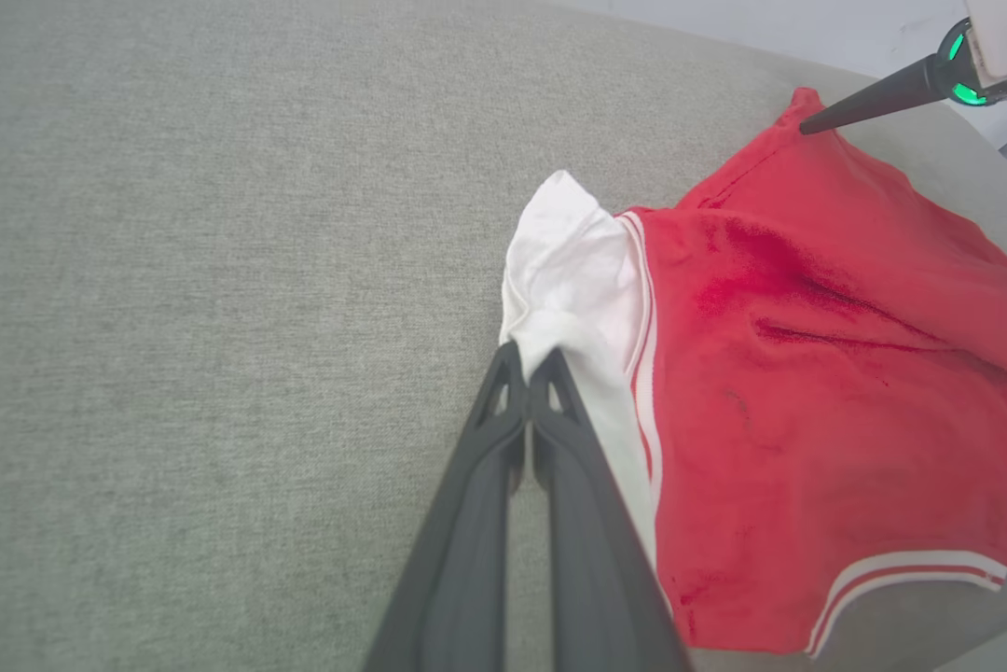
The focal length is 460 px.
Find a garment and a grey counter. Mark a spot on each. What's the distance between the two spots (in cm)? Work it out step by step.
Garment: pixel (836, 392), depth ≈ 22.5 cm
Grey counter: pixel (185, 281), depth ≈ 16.9 cm
Gap in the image plane ≈ 28.8 cm
Depth gap = 22.5 − 16.9 = 5.6 cm
Straight-line distance = √(gap in the image plane² + depth gap²) = √(28.8² + 5.6²) = 29.3 cm
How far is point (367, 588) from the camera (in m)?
0.147
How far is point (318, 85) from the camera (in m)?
0.238
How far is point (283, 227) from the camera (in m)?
0.190
